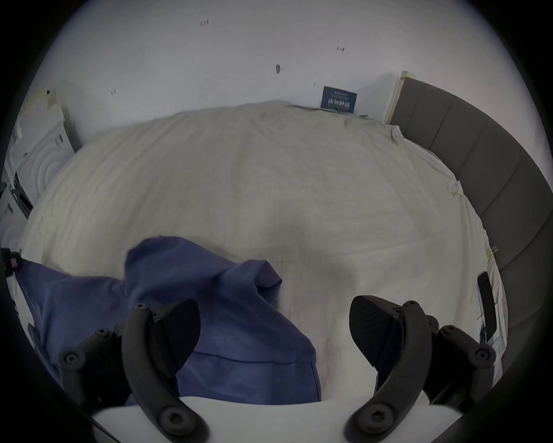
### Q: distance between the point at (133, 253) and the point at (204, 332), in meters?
The distance is about 0.127 m.

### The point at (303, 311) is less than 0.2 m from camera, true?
Yes

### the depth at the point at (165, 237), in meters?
Roughly 0.168 m.

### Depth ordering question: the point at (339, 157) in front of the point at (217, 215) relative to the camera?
No

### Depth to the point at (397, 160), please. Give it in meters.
Close to 0.331 m.

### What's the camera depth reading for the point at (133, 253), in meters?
Approximately 0.145 m.

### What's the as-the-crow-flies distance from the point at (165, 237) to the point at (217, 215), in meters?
Straight line: 0.074 m.

